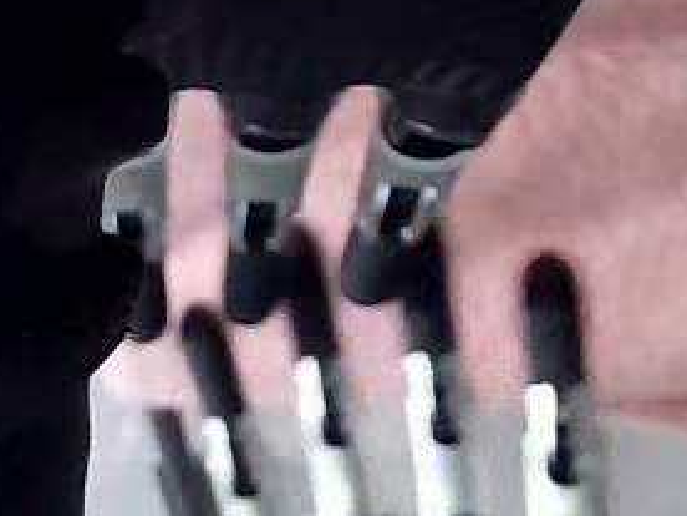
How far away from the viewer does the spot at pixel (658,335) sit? 29.4cm
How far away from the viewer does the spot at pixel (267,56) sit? 8.4cm
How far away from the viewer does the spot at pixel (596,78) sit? 28.2cm
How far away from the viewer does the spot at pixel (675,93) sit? 28.2cm
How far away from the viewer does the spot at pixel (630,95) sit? 28.2cm
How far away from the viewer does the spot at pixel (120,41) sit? 5.9cm
